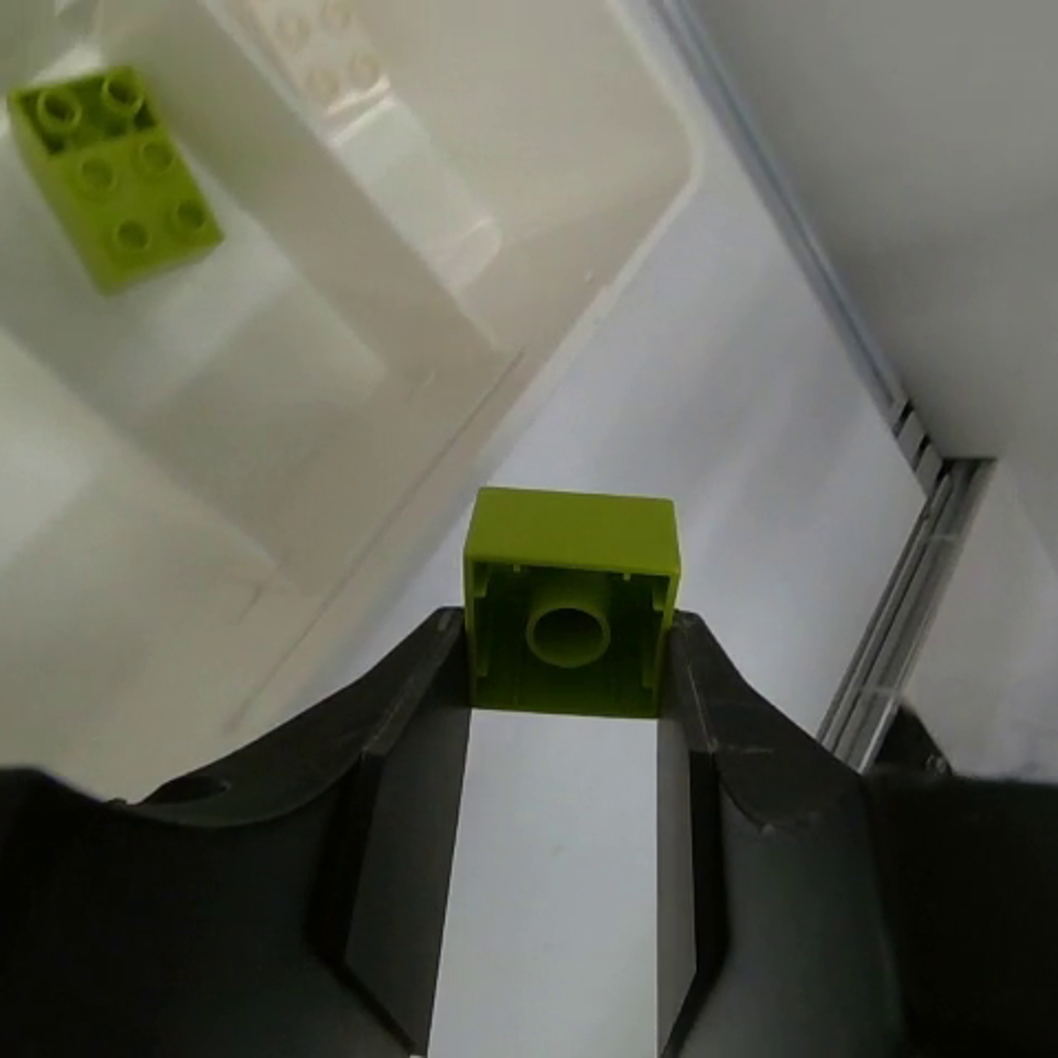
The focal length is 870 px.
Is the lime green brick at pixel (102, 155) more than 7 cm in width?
no
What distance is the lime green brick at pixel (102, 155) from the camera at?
21 cm
